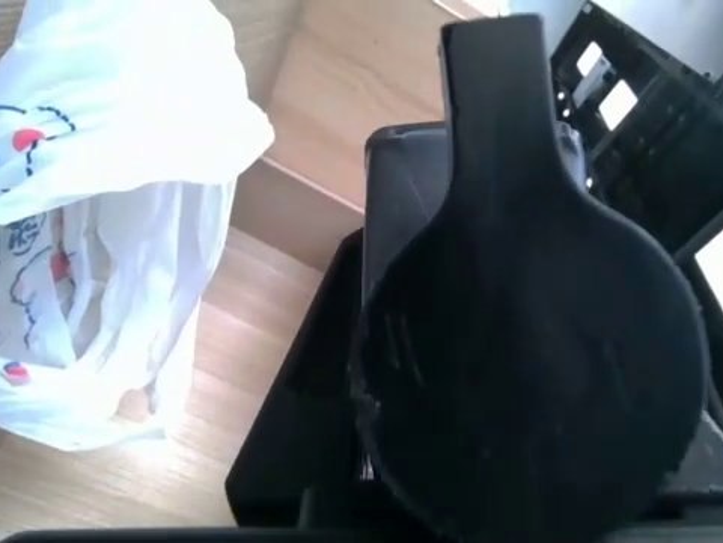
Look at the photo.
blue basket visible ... No
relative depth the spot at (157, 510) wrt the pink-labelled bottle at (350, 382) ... Not in the image
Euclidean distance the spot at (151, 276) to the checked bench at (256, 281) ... Not visible
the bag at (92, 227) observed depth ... 16.7 inches
